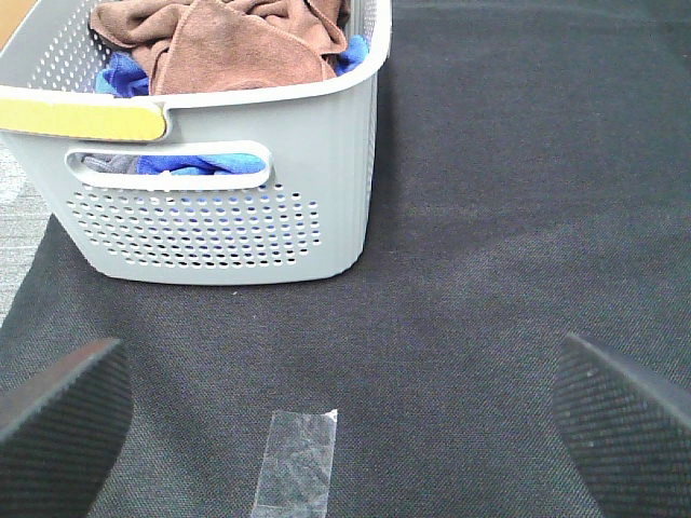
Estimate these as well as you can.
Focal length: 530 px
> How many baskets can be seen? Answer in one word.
One
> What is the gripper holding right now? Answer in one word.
Nothing
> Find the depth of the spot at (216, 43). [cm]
approximately 45.2 centimeters
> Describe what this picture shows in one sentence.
A grey plastic basket filled with brown and blue cloths sits on a dark fabric surface, with a strip of clear tape nearby and two gripper fingers at the lower edges.
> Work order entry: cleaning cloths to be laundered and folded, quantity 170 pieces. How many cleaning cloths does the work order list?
170 pieces
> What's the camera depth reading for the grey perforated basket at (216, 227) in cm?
approximately 36.4 centimeters
